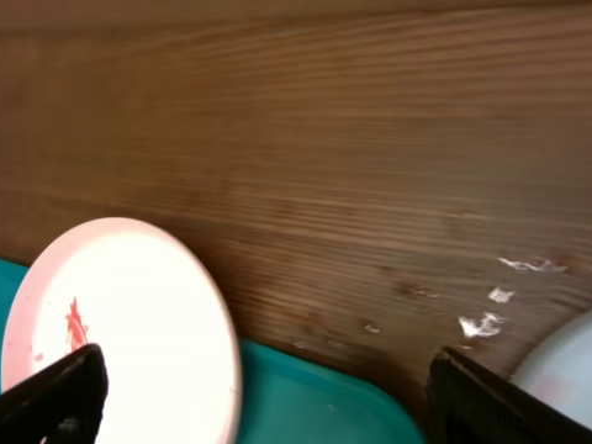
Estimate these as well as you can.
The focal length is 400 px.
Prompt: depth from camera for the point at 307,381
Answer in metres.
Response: 0.232

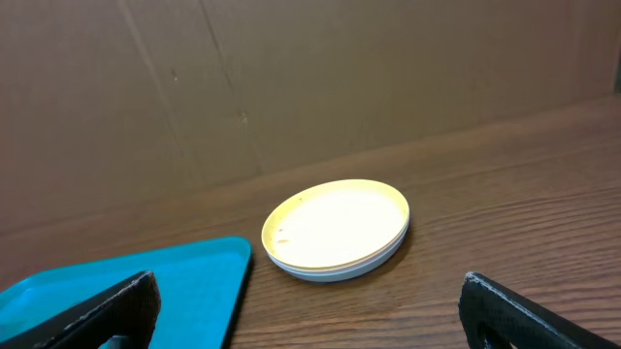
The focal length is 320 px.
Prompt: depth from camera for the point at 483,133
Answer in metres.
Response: 0.541

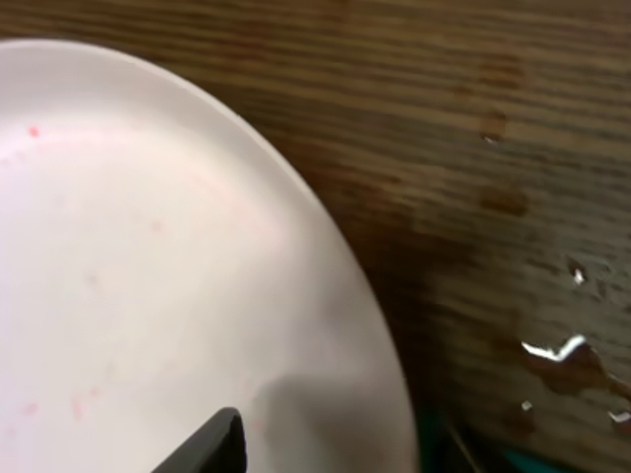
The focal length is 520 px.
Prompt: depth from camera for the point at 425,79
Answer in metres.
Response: 0.136

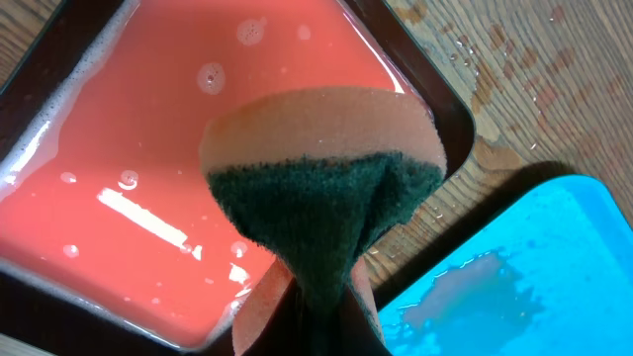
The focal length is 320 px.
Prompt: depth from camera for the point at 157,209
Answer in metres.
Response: 0.203

